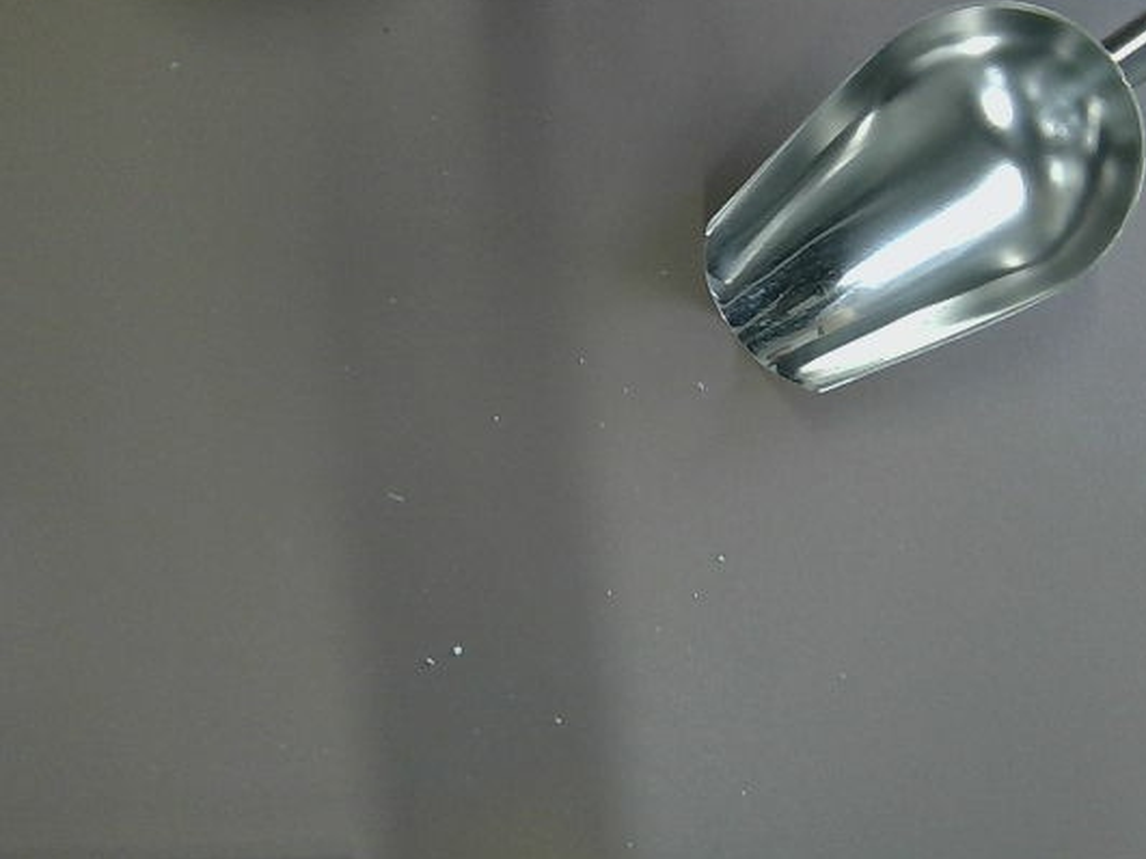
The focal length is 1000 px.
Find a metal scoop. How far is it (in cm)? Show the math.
Location: (942, 199)
Endpoints: (976, 5), (1137, 198)
Size in pixels = √((1137 − 976)² + (198 − 5)²) = 251 px
Physical size ≈ 8.0 cm
Depth = focal length × physical size / size in pixels = 1000 × 8.0 / 251 = 31.9 cm
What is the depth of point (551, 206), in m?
0.360
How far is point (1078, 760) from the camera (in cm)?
36.2
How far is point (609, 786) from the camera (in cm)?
36.6
